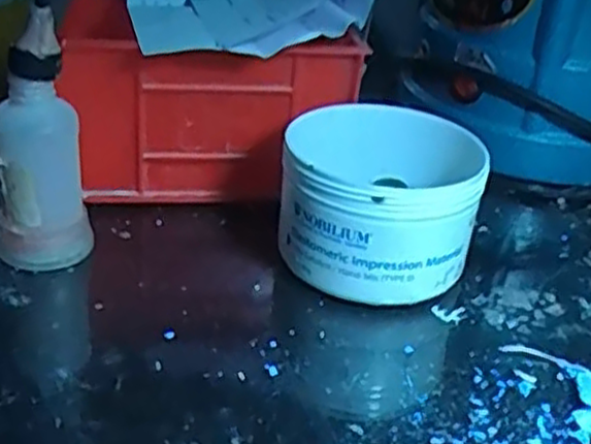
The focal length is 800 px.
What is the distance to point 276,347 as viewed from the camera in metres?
0.328

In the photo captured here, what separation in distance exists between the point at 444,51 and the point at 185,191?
179mm

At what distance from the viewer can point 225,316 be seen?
0.345m

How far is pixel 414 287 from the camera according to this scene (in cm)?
35.4

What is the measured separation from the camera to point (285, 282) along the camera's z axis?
0.372 m

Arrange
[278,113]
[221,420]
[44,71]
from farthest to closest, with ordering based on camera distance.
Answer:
1. [278,113]
2. [44,71]
3. [221,420]

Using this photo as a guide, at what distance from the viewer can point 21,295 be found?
1.137 feet

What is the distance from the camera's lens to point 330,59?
39.3 centimetres

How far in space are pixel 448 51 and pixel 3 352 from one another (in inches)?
12.03

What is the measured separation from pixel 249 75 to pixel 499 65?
0.154m

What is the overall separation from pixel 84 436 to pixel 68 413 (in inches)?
0.53

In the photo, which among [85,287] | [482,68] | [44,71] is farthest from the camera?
[482,68]

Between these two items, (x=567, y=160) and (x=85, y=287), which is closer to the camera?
(x=85, y=287)

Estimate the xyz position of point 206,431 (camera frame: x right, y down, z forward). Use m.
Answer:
(-0.032, 0.076, 0.287)

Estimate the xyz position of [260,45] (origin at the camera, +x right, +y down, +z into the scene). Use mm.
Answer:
(-16, -81, 368)

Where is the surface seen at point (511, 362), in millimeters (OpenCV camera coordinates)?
(89, 58, 333)

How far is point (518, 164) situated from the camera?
0.462m

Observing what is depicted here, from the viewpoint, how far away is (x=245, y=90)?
392mm

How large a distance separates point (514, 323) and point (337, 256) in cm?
8.5

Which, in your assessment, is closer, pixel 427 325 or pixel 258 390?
pixel 258 390

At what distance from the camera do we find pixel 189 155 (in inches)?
16.28

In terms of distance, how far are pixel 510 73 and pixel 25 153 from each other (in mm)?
270
